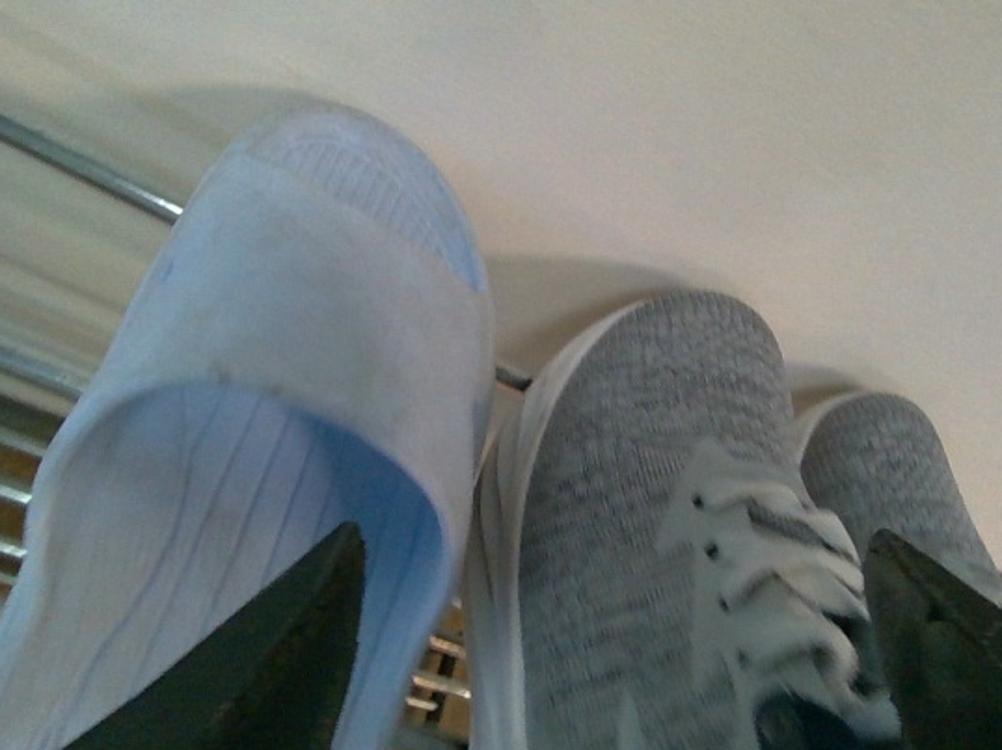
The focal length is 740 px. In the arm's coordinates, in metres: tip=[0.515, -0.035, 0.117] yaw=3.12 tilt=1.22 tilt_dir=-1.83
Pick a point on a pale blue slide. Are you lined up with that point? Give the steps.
Pale blue slide: pixel (274, 486)
Where the gripper would land, going straight down: (404, 662)
Offset right in the picture ≈ -0.033 m
Offset up in the picture ≈ 0.030 m
Picture right, in the arm's axes = (cos(yaw), sin(yaw)) = (cos(3.12), sin(3.12)) = (-1.000, 0.022)
Picture up, in the arm's axes = (-sin(yaw), cos(yaw)) = (-0.022, -1.000)
Move = offset right × picture right + offset up × picture up = -0.033 × (-1.000, 0.022) + 0.030 × (-0.022, -1.000) = (0.032, -0.031) m
Target = tip + move = (0.515, -0.035) + (0.032, -0.031) = (0.547, -0.066) m
Length of the move = √(0.032² + (-0.031)²) = 0.045 m
Lined up (within 0.02 m)? 0.045 ≥ 0.02, so no
